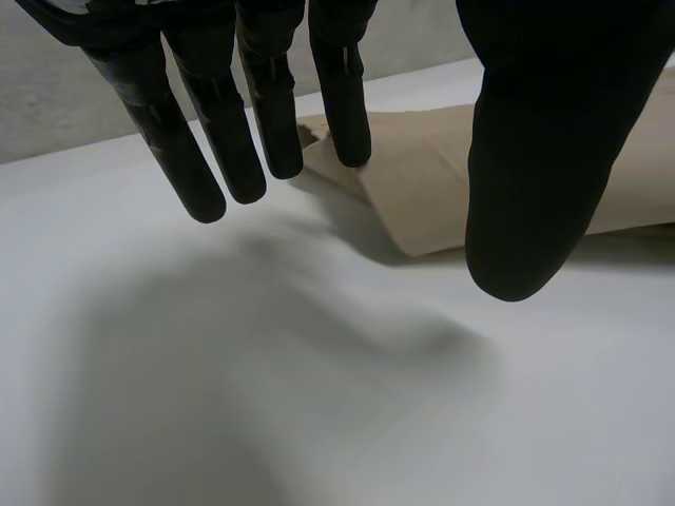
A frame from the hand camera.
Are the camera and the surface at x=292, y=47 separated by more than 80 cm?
no
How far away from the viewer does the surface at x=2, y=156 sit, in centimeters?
42.0 cm from the camera.
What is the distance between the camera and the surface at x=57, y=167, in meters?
Roughly 0.408 m from the viewpoint.
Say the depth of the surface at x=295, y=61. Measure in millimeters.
585 mm, roughly.
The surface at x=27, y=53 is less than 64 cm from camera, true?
yes
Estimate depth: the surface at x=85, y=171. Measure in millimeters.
397 mm or so.
